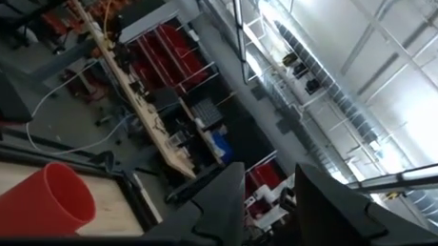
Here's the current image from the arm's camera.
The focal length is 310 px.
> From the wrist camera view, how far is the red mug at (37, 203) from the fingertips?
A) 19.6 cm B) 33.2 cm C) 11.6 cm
B) 33.2 cm
